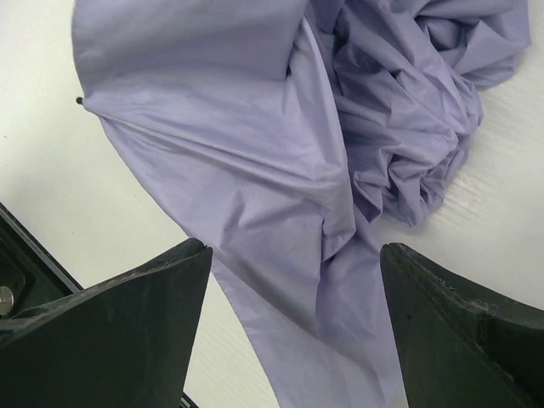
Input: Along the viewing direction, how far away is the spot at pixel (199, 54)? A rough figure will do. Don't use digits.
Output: Sixteen centimetres
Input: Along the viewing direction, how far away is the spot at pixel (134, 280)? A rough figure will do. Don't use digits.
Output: Ten centimetres
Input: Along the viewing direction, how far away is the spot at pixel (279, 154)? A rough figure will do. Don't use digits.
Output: Seventeen centimetres
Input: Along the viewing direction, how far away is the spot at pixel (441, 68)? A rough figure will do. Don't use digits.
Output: Eighteen centimetres
